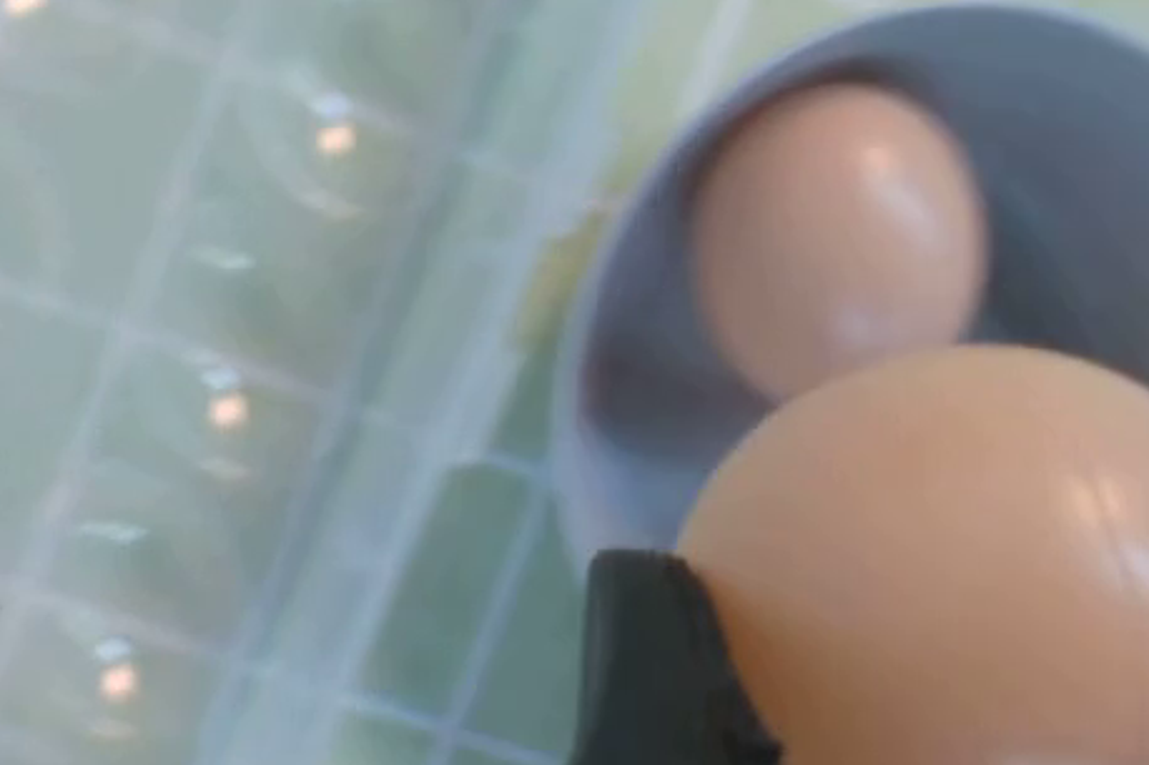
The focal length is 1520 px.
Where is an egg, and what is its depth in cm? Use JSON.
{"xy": [839, 221], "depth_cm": 22.9}
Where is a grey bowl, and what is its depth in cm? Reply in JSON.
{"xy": [1074, 116], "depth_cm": 24.8}
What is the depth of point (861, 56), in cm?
22.9
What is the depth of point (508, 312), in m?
0.265
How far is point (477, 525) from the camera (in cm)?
26.9
